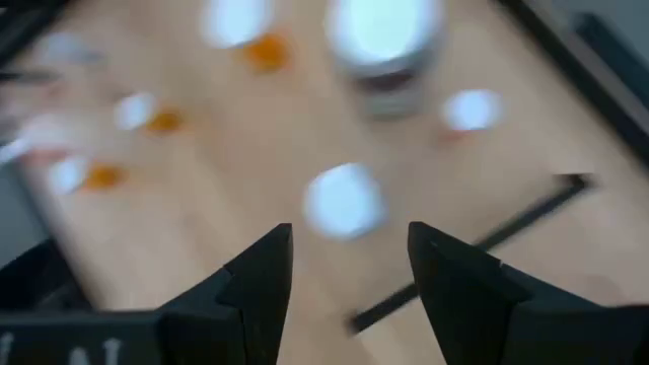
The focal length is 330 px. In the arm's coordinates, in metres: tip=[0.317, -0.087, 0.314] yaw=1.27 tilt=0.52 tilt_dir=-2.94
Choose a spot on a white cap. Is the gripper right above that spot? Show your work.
White cap: pixel (343, 202)
Going straight down, the gripper lands at: (400, 219)
Gap right in the picture ≈ -0.027 m
Gap up in the picture ≈ 0.016 m
Picture right, in the arm's axes = (cos(yaw), sin(yaw)) = (cos(1.27), sin(1.27)) = (0.296, 0.955)
Picture up, in the arm's axes = (-sin(yaw), cos(yaw)) = (-0.955, 0.296)
Move = gap right × picture right + gap up × picture up = -0.027 × (0.296, 0.955) + 0.016 × (-0.955, 0.296) = (-0.023, -0.021) m
Goal = tip + move = (0.317, -0.087) + (-0.023, -0.021) = (0.294, -0.108) m
Length of the move = √((-0.023)² + (-0.021)²) = 0.031 m
Lined up (within 0.02 m)? 0.031 ≥ 0.02, so no
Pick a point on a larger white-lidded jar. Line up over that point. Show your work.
Larger white-lidded jar: pixel (383, 31)
Going straight down, the gripper lands at: (400, 219)
Gap right in the picture ≈ 0.004 m
Gap up in the picture ≈ 0.104 m
Picture right, in the arm's axes = (cos(yaw), sin(yaw)) = (cos(1.27), sin(1.27)) = (0.296, 0.955)
Picture up, in the arm's axes = (-sin(yaw), cos(yaw)) = (-0.955, 0.296)
Move = gap right × picture right + gap up × picture up = 0.004 × (0.296, 0.955) + 0.104 × (-0.955, 0.296) = (-0.098, 0.035) m
Goal = tip + move = (0.317, -0.087) + (-0.098, 0.035) = (0.219, -0.052) m
Length of the move = √((-0.098)² + 0.035²) = 0.104 m
Lined up before the move (within 0.02 m)? 0.104 ≥ 0.02, so no
